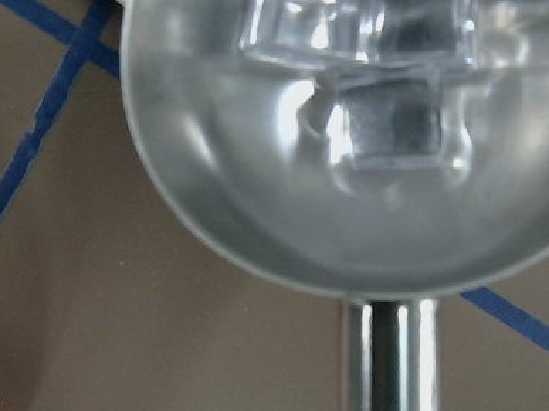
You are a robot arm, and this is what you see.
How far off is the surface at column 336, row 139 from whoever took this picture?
Around 5.3 inches.
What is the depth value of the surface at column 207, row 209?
Around 5.3 inches.
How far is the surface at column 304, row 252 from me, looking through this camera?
Around 4.7 inches.
